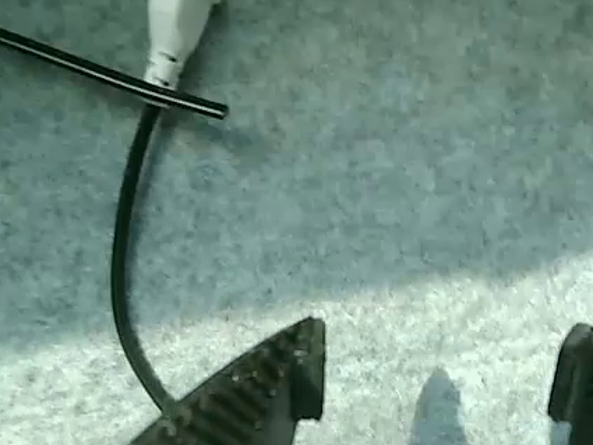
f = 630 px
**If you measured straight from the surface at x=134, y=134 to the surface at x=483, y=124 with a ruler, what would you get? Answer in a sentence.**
The actual distance between the surface at x=134, y=134 and the surface at x=483, y=124 is close to 10.9 cm.

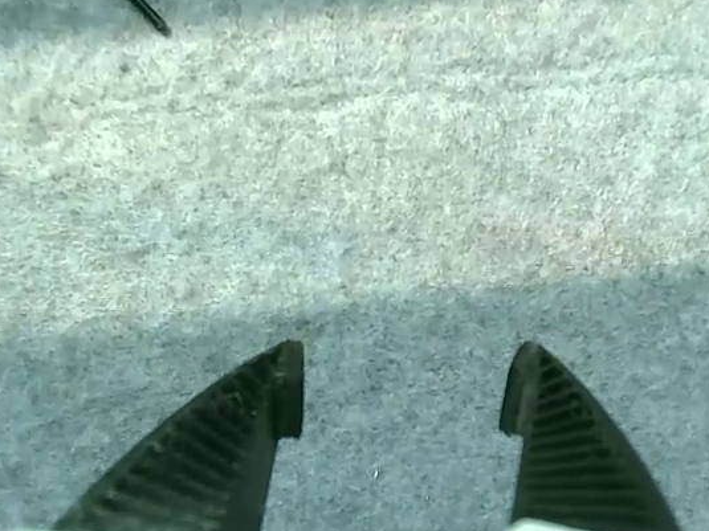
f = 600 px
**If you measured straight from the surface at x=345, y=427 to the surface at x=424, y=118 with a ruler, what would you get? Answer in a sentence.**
The actual distance between the surface at x=345, y=427 and the surface at x=424, y=118 is close to 10.2 cm.

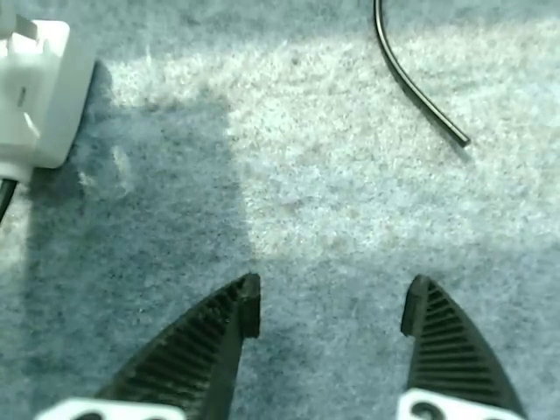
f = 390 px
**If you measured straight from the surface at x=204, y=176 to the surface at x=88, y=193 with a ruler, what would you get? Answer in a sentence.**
The actual distance between the surface at x=204, y=176 and the surface at x=88, y=193 is close to 4.2 cm.

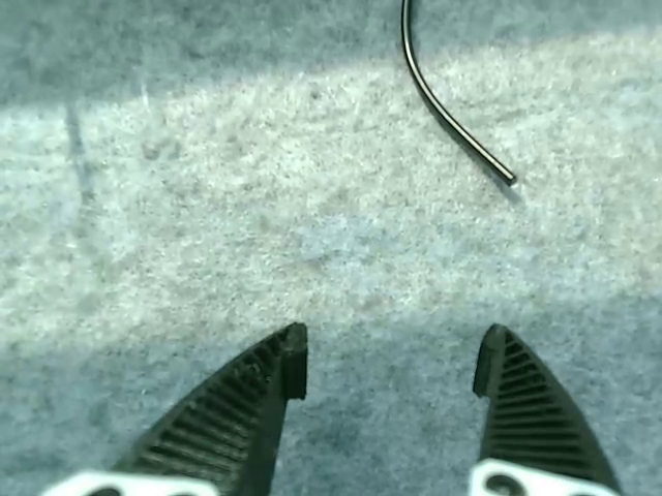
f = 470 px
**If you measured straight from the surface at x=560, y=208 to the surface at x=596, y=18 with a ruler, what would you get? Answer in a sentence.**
The actual distance between the surface at x=560, y=208 and the surface at x=596, y=18 is close to 6.9 cm.

